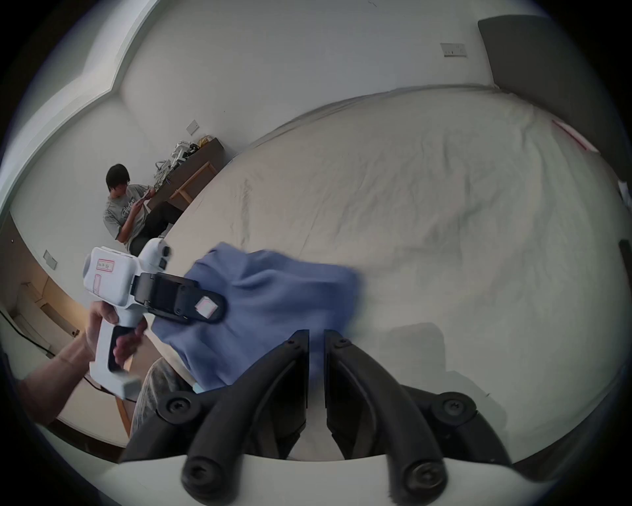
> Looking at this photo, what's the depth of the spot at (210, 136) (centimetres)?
Close to 134.9 cm.
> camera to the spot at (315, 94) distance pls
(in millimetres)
I'd say 970 mm.
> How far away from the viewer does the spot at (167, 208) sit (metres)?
Its depth is about 1.158 m.
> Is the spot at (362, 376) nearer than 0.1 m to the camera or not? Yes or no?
Yes
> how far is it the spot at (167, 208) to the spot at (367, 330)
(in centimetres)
~164.8 cm
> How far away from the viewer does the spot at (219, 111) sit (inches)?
It's roughly 44.9 in from the lens.
